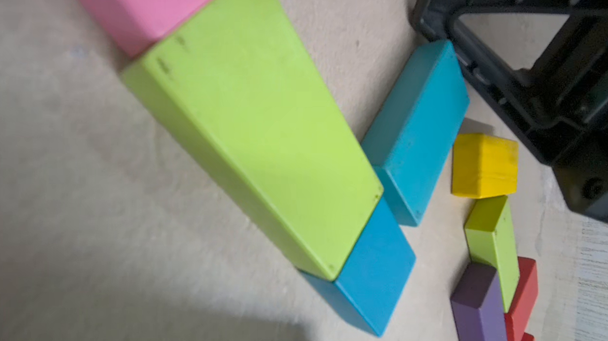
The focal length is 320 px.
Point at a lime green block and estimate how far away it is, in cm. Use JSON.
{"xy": [228, 82], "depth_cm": 5.8}
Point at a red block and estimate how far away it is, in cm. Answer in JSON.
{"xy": [527, 288], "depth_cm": 21.4}
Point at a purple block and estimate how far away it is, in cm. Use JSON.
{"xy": [476, 296], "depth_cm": 15.6}
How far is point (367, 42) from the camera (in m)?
0.102
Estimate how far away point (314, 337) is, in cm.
9.0
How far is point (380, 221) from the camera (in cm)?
9.0
